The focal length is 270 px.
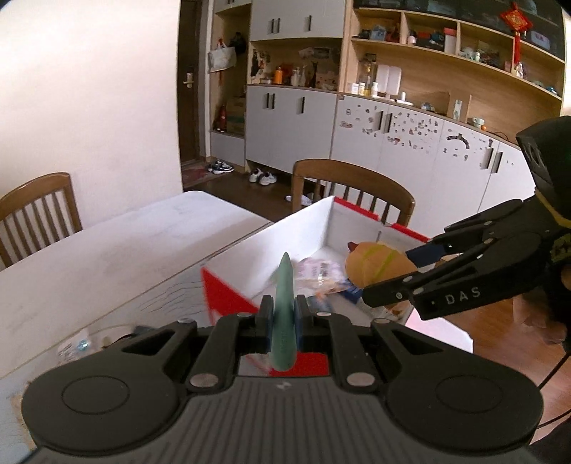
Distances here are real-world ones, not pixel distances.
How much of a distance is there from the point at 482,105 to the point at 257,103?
201.9cm

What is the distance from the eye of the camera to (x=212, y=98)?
278.8 cm

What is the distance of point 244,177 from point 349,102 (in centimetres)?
144.4

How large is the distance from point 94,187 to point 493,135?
2.27 meters

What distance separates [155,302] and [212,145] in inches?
119.11

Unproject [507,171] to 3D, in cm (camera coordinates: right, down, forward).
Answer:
(145.1, -40.9, 123.6)

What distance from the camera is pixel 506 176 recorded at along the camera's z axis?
1252 mm

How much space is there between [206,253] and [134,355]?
0.43 m

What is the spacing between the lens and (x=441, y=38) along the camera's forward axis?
1244 mm

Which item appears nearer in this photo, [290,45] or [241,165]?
[290,45]

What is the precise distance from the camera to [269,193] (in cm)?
255.0

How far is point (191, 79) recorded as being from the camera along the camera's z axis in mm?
2626

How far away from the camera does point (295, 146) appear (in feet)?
7.53

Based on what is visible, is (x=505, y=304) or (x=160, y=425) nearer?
(x=160, y=425)

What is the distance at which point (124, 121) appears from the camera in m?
0.98

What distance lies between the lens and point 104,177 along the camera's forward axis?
39.85 inches

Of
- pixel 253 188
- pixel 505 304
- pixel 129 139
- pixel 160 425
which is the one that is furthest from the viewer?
pixel 253 188

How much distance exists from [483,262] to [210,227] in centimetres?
51.6

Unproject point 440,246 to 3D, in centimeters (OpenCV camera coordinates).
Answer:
(13.6, 1.1, 20.3)

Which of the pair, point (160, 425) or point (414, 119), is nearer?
point (160, 425)

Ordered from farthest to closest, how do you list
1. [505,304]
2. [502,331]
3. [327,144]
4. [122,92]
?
[327,144] → [505,304] → [502,331] → [122,92]

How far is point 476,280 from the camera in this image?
10.7 cm

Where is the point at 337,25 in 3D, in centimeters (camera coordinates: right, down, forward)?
(40.4, -160.9, 154.7)
